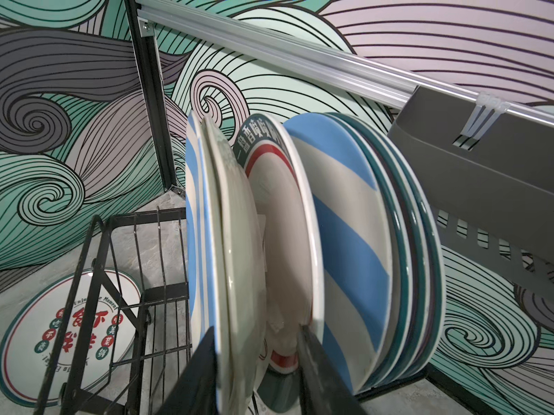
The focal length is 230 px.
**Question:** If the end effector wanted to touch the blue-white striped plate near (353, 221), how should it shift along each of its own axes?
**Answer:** 5.2 cm to the right, 2.4 cm up and 4.5 cm forward from the fingertips.

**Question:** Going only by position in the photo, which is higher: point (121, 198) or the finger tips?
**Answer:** In the photo, point (121, 198) appears higher than the finger tips.

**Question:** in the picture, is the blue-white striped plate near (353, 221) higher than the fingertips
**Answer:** Yes.

